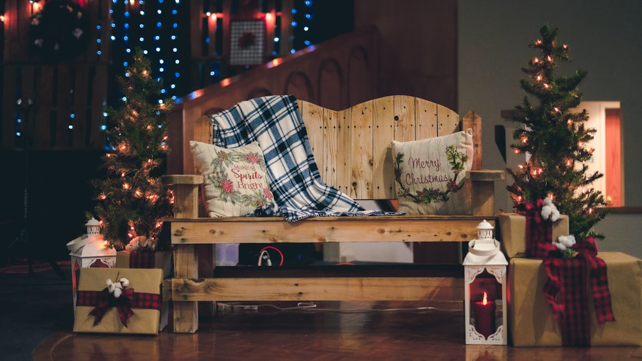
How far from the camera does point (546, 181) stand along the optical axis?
364 cm

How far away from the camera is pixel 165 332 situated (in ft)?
11.7

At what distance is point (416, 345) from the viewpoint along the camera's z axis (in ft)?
10.5

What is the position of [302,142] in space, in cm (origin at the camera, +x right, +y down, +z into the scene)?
(-11, -22, 408)

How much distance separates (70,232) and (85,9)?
8.29ft

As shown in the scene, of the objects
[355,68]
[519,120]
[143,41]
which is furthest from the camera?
[143,41]

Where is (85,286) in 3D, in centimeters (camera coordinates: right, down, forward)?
(-118, 53, 350)

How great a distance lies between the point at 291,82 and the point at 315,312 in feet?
7.07

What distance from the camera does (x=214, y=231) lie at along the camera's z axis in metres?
3.48

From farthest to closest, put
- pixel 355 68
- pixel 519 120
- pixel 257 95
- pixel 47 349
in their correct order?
pixel 355 68
pixel 257 95
pixel 519 120
pixel 47 349

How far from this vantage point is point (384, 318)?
3861 millimetres

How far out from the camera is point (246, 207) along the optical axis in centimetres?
367

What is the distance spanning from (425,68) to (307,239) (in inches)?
127

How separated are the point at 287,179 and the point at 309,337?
0.99 m

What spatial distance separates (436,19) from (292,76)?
1.53 meters

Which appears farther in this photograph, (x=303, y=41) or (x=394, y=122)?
(x=303, y=41)

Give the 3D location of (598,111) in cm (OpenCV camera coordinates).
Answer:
(231, -58, 580)

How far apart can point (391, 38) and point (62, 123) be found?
3.75 m

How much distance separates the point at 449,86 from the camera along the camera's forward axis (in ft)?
19.8

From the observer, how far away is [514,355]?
3031 millimetres

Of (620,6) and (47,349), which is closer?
(47,349)

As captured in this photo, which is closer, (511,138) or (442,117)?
(442,117)

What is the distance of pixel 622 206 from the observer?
18.3ft
